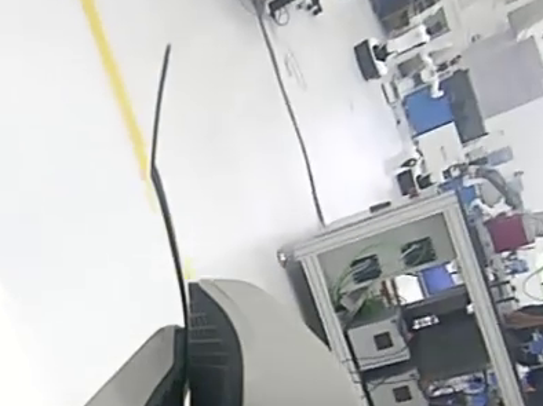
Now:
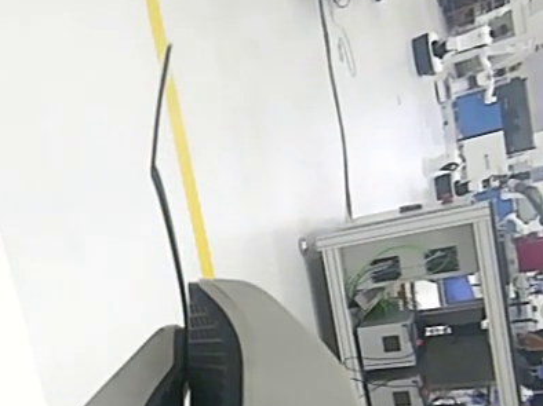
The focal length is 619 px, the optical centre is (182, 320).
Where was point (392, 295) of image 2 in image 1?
[375, 293]
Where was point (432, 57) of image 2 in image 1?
[375, 61]
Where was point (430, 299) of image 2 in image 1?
[413, 292]
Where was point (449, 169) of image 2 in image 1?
[409, 165]
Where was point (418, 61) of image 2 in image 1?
[362, 66]
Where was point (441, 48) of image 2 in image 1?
[382, 52]
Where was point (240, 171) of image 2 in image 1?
[209, 193]
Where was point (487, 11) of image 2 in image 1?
[420, 11]
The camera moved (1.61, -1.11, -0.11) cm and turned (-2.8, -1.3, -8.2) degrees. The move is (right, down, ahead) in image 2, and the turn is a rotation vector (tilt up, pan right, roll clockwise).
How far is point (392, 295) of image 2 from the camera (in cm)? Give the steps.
In image 1: (375, 293)
Lens distortion: small
Without the rotation = (375, 293) rotated by (2.8, 1.3, 8.2) degrees = (395, 292)
Disparity in x = 395 − 392 = 3 px, too small to triangulate
Estimated depth ≈ 330.4 cm
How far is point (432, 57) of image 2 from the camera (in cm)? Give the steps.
In image 1: (375, 61)
Lens distortion: small
Without the rotation = (375, 61) rotated by (2.8, 1.3, 8.2) degrees = (433, 55)
Disparity in y = 55 − 57 = -2 px, too small to triangulate
Estimated depth ≈ 623.6 cm
